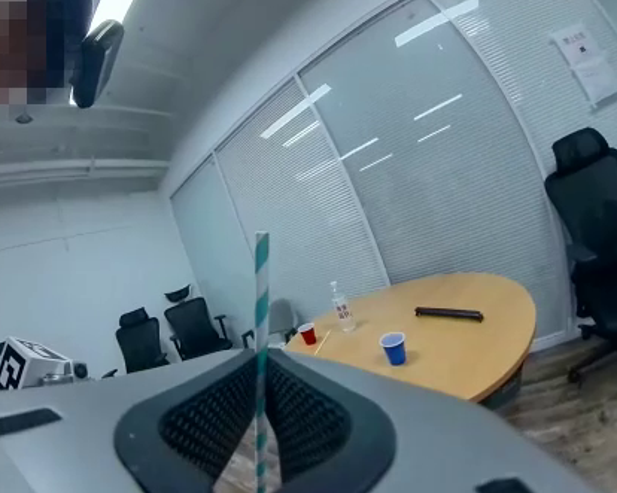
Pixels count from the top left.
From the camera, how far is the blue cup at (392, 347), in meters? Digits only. 0.603
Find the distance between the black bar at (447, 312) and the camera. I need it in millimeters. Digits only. 740
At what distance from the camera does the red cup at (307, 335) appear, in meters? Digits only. 0.960
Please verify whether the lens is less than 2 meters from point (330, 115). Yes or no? yes
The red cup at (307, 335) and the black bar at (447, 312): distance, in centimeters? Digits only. 56.3
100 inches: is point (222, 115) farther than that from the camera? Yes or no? no
